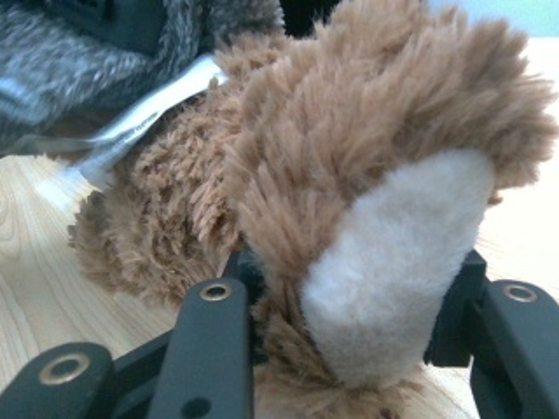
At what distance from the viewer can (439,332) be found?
77 mm

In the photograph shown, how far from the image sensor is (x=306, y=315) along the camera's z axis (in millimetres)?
77

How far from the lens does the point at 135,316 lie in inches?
8.17

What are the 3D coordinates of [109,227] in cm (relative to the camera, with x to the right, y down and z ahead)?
(-5.8, 0.6, 13.6)

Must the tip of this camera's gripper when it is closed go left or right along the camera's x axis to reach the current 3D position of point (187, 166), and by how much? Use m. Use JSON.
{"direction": "left", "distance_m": 0.044}

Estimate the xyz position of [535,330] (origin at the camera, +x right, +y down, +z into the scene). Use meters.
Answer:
(0.041, 0.019, 0.057)

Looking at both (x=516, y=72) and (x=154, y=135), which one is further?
(x=154, y=135)

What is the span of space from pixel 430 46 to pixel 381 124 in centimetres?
1.7

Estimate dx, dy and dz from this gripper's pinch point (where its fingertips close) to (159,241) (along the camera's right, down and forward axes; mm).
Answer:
(-56, 4, 11)

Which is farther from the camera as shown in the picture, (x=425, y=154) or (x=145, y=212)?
(x=145, y=212)

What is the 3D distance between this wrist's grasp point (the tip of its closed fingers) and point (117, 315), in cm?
15.4

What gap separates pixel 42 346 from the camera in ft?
0.686

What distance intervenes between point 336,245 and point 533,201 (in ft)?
0.566

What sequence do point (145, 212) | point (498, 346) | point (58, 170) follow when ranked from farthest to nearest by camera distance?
point (58, 170), point (145, 212), point (498, 346)

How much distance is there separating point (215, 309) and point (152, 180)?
6.7 centimetres

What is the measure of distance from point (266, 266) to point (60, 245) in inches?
10.52

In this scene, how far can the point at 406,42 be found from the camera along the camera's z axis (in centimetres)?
7.1

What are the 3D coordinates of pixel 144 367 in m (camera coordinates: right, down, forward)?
(-0.023, 0.027, 0.067)

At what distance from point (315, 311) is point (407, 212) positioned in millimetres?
27

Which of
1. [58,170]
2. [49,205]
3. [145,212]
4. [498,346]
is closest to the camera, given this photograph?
[498,346]

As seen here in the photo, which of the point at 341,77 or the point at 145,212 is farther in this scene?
the point at 145,212

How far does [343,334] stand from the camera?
7.4cm

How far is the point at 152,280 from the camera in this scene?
0.132 metres

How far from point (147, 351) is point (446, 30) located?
3.14 inches

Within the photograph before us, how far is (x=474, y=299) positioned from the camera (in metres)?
0.073

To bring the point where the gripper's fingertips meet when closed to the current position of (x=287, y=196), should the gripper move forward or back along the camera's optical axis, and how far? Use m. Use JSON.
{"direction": "back", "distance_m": 0.034}

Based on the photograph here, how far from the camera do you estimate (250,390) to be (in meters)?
0.052
